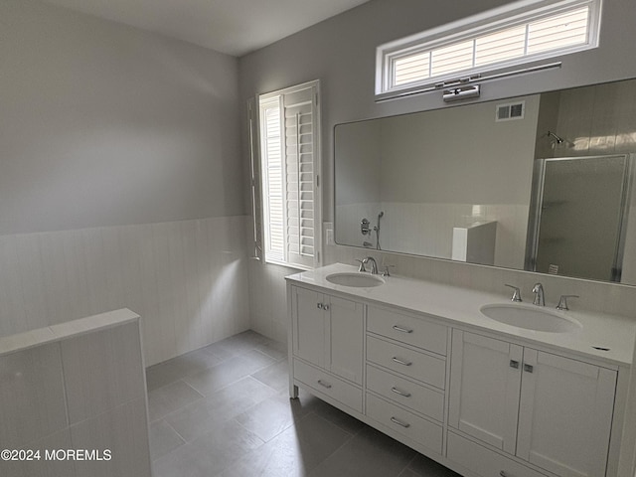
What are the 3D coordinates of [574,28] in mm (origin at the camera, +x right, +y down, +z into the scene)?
(1213, -992, 1659)

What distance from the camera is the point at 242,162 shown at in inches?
134

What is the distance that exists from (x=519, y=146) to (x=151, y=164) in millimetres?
2563

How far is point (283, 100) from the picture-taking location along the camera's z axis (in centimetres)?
292

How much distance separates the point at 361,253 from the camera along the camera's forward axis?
2570 mm

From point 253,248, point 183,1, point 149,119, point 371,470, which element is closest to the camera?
point 371,470

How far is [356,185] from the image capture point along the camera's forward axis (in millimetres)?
2555

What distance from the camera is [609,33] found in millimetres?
1531

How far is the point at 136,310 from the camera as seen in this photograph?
9.29 feet

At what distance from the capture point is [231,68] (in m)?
3.22

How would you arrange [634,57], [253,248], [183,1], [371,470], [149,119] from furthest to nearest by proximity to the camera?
1. [253,248]
2. [149,119]
3. [183,1]
4. [371,470]
5. [634,57]

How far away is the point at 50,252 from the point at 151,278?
0.71 m

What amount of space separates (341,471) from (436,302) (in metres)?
1.00

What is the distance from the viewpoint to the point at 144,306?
2.86 m

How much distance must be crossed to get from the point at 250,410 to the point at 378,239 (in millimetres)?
1431

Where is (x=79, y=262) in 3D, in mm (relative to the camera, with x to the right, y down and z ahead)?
(-1695, 173, 2502)

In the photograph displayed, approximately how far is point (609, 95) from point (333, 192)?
1633 millimetres

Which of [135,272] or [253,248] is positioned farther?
[253,248]

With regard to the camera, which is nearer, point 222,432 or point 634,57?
point 634,57

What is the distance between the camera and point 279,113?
2980mm

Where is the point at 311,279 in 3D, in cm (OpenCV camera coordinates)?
(-4, 27, 227)

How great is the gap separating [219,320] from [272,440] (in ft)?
5.06

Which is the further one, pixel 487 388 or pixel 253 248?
pixel 253 248
